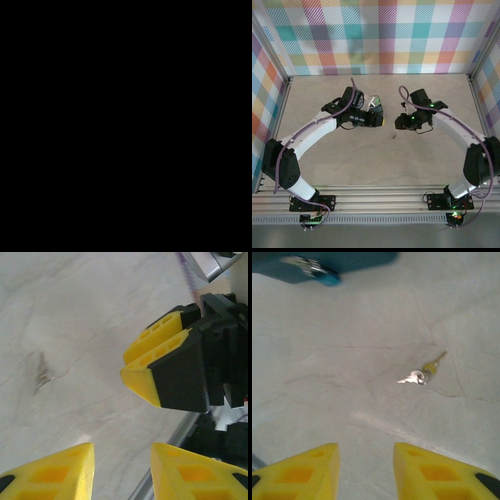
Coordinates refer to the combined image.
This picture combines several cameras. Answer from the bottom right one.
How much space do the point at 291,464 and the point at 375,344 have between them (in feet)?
0.587

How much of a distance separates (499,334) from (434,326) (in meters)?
0.055

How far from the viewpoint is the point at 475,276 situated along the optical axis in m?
0.181

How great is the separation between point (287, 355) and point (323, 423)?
11.5 cm

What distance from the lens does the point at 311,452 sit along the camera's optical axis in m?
0.079

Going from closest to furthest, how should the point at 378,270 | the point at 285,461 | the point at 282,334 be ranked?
the point at 285,461, the point at 378,270, the point at 282,334

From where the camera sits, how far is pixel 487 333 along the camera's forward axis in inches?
7.20

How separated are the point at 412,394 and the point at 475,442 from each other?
74 millimetres

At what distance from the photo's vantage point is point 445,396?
20.5cm

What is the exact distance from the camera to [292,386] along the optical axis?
11.95 inches

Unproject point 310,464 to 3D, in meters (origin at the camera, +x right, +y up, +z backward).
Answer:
(-0.023, -0.031, -0.069)

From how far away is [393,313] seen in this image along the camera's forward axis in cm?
21.8

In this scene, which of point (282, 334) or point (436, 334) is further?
point (282, 334)

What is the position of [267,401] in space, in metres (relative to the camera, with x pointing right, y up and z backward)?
(-0.187, -0.043, -0.338)

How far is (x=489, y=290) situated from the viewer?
0.178 m

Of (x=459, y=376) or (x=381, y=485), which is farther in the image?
(x=381, y=485)

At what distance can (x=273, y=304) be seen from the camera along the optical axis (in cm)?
30.1

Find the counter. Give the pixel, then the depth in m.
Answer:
(302,396), 0.297 m
